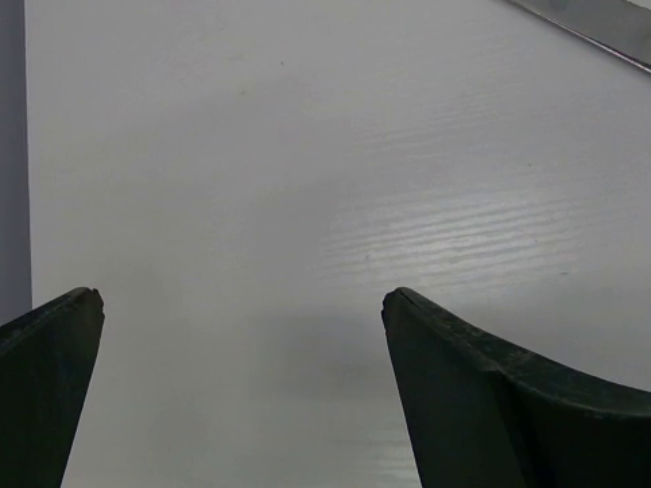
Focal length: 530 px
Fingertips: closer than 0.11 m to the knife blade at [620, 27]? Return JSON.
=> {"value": false}
